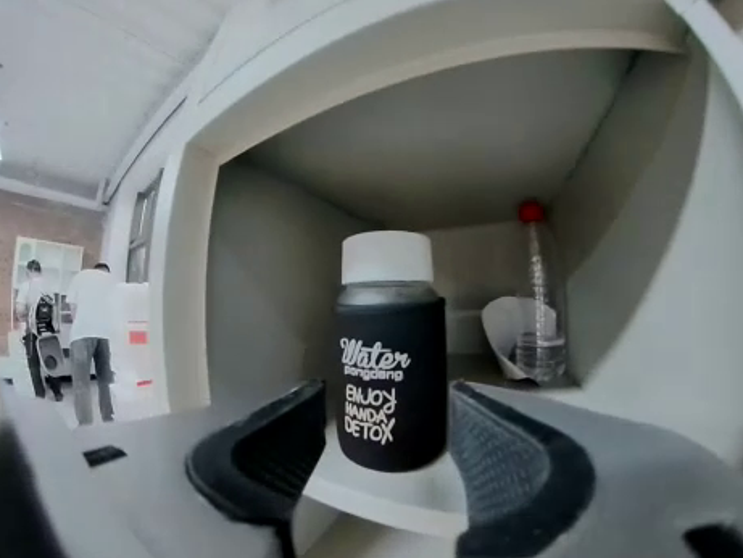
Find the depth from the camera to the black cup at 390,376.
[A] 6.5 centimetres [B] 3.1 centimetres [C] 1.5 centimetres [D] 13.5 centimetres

[D]

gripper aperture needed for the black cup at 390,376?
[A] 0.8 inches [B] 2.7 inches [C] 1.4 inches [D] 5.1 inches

[B]

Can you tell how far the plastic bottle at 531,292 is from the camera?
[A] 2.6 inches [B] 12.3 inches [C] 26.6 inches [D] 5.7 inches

[B]

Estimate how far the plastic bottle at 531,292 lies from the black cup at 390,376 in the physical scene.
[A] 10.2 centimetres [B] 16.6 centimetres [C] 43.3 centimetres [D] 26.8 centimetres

[D]

